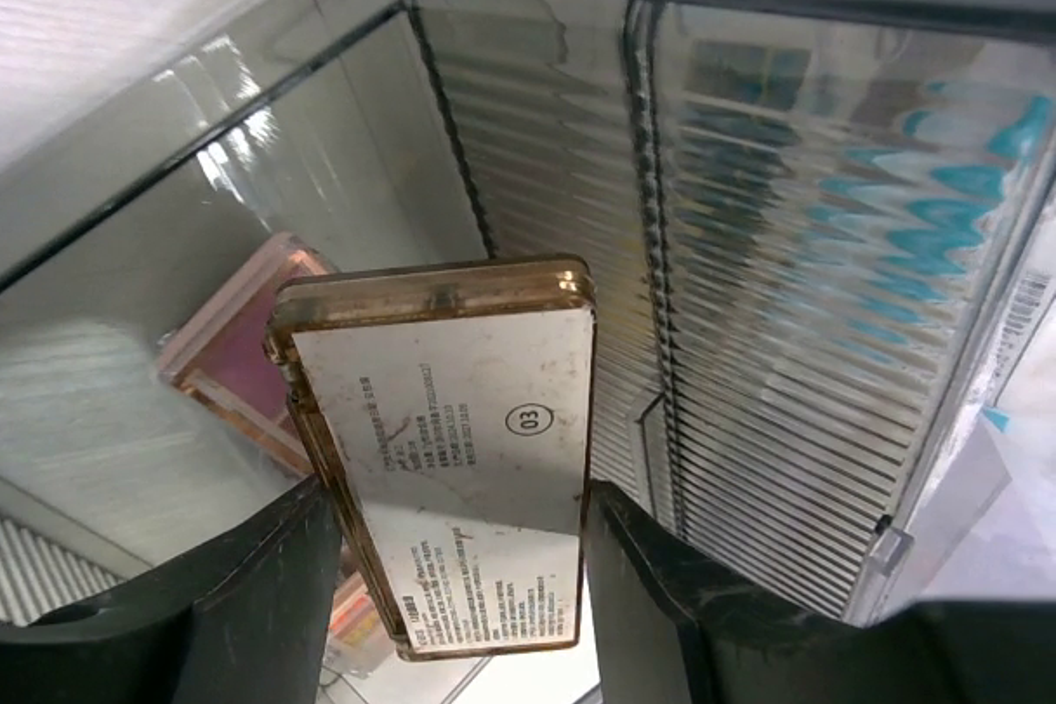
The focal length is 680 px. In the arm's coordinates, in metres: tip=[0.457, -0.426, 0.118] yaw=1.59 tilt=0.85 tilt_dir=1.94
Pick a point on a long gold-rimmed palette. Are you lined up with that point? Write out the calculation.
Long gold-rimmed palette: at (457, 442)
Going straight down, the gripper lands at: (462, 490)
Error right in the image ≈ -0.011 m
Error up in the image ≈ 0.024 m
Image right, in the arm's axes = (cos(yaw), sin(yaw)) = (cos(1.59), sin(1.59)) = (-0.019, 1.000)
Image up, in the arm's axes = (-sin(yaw), cos(yaw)) = (-1.000, -0.019)
Move = error right × image right + error up × image up = -0.011 × (-0.019, 1.000) + 0.024 × (-1.000, -0.019) = (-0.024, -0.011) m
Goal = tip + move = (0.457, -0.426) + (-0.024, -0.011) = (0.433, -0.437) m
Distance to move = √((-0.024)² + (-0.011)²) = 0.026 m
Lined up (within 0.02 m)? 0.026 ≥ 0.02, so no
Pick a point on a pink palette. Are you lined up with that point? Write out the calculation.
Pink palette: at (240, 346)
Going straight down, the gripper lands at: (462, 490)
Error right in the image ≈ -0.014 m
Error up in the image ≈ 0.017 m
Image right, in the arm's axes = (cos(yaw), sin(yaw)) = (cos(1.59), sin(1.59)) = (-0.019, 1.000)
Image up, in the arm's axes = (-sin(yaw), cos(yaw)) = (-1.000, -0.019)
Move = error right × image right + error up × image up = -0.014 × (-0.019, 1.000) + 0.017 × (-1.000, -0.019) = (-0.017, -0.014) m
Goal = tip + move = (0.457, -0.426) + (-0.017, -0.014) = (0.440, -0.440) m
Distance to move = √((-0.017)² + (-0.014)²) = 0.022 m
Lined up (within 0.02 m)? 0.022 ≥ 0.02, so no
